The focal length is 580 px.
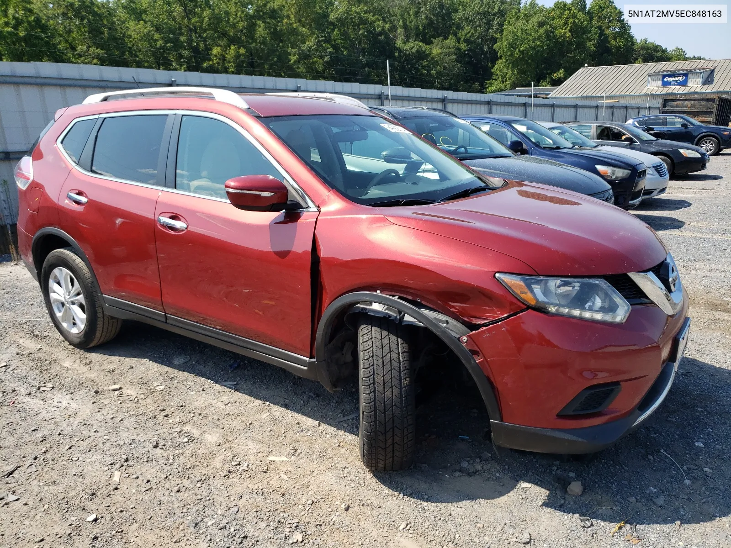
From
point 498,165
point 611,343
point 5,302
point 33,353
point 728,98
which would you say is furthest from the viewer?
point 728,98

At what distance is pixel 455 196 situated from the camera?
127 inches

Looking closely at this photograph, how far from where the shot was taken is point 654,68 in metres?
53.2

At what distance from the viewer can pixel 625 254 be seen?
261 centimetres

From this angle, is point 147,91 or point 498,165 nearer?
point 147,91

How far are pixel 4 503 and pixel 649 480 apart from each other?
3.01 metres

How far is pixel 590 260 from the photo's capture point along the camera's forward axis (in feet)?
8.12

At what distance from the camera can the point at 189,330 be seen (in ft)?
11.6

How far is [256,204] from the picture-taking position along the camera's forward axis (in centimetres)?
285

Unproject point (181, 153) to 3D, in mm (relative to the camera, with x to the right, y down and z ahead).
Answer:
(-1099, -721, 3482)

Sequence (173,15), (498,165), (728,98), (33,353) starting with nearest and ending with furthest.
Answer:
1. (33,353)
2. (498,165)
3. (728,98)
4. (173,15)

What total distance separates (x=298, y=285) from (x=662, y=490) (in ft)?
6.41

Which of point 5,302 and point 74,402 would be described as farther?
point 5,302

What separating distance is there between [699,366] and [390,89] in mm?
15436

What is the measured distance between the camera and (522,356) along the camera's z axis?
237cm

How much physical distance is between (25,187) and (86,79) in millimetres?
7043

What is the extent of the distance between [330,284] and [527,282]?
927 millimetres

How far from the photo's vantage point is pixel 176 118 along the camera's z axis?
3.55 meters

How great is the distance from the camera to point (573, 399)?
239cm

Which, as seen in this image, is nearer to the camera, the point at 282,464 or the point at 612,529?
the point at 612,529

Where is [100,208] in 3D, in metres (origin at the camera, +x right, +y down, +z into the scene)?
(-1.70, -0.43, 3.76)

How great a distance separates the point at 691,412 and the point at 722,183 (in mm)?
12265

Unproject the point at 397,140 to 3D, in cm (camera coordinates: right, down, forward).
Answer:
(21, -86, 377)
